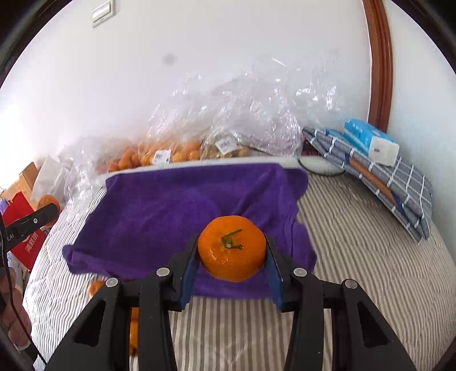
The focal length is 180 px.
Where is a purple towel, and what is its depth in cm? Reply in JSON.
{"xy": [148, 214], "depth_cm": 27.3}
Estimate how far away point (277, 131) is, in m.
0.316
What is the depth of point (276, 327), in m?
0.137
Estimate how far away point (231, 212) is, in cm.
25.2
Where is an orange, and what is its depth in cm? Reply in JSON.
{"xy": [231, 245], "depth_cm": 9.4}
